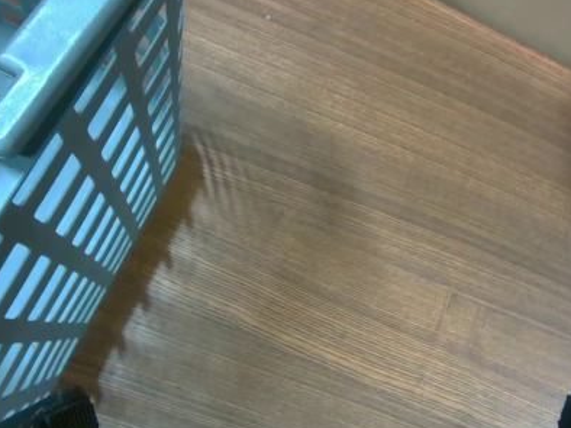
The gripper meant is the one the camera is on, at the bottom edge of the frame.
For the TCP to reach the grey slatted plastic basket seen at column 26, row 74, what translation is needed in the TCP frame? (in centimetres) Positive means left and up and forward. Answer: (+7.7, +5.9, +5.5)
